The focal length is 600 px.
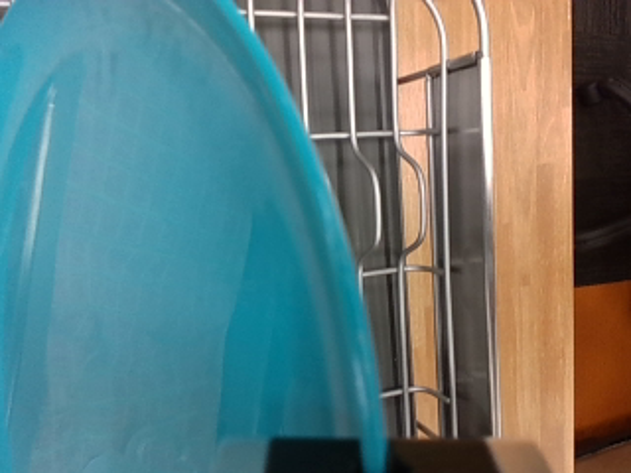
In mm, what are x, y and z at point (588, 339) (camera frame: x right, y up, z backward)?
(623, -247, -1441)

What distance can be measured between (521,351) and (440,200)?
198 millimetres

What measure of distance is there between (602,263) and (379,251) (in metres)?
1.202

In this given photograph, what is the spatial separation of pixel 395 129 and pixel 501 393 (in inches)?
9.72

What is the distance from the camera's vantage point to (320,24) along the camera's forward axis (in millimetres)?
390

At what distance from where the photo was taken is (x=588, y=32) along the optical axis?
4.534 feet

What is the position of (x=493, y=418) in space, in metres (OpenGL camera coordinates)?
(0.101, -0.110, -0.366)

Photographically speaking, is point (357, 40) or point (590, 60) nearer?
point (357, 40)

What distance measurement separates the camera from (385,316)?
425 millimetres

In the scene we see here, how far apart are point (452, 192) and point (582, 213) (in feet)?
3.846

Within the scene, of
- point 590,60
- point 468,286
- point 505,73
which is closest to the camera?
point 468,286

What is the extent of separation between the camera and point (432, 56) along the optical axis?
454 millimetres

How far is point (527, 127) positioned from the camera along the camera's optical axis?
491 millimetres

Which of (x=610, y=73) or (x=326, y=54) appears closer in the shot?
(x=326, y=54)

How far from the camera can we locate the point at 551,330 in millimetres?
518

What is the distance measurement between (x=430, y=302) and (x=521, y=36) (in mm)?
223

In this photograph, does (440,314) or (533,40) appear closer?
(440,314)

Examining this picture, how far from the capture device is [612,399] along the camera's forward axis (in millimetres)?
1481

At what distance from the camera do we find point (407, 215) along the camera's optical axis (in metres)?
0.425

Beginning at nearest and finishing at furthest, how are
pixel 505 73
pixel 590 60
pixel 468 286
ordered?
pixel 468 286 < pixel 505 73 < pixel 590 60

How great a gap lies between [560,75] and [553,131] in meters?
0.045

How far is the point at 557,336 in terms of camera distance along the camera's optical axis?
521 millimetres

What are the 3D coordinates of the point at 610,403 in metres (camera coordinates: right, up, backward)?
(0.692, -0.406, -1.479)
